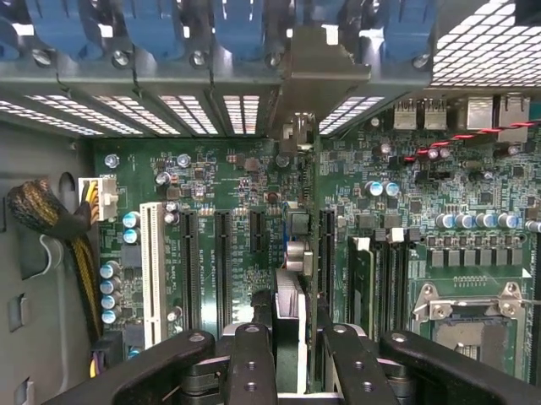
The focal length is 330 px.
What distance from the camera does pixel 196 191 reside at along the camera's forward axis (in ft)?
0.651

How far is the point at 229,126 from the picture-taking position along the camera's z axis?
0.163m

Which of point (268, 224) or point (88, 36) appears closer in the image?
point (88, 36)

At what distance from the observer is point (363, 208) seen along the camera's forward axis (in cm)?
20.5

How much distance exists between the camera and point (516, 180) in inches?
8.24

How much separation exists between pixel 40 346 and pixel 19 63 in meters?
0.131

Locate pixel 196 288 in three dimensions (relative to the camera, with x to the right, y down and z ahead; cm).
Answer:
(-4.4, 4.9, 20.1)

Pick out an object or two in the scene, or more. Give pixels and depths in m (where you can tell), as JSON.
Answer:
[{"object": "motherboard", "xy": [237, 186], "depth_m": 0.200}, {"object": "perforated slot covers", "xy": [194, 114], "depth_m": 0.133}, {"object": "gpu", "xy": [289, 291]}, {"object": "blue retaining clips", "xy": [154, 30], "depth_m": 0.076}]

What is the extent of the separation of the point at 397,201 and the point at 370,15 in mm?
138

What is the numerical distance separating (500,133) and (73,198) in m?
0.235

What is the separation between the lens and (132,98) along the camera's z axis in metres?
0.106

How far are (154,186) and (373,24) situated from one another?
5.91 inches

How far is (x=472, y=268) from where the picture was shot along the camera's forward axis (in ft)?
0.692

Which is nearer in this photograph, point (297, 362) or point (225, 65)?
point (225, 65)

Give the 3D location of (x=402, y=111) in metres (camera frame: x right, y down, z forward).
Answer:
(0.075, -0.054, 0.187)

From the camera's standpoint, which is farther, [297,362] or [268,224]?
[268,224]

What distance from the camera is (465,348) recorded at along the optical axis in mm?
213

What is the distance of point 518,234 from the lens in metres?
0.212
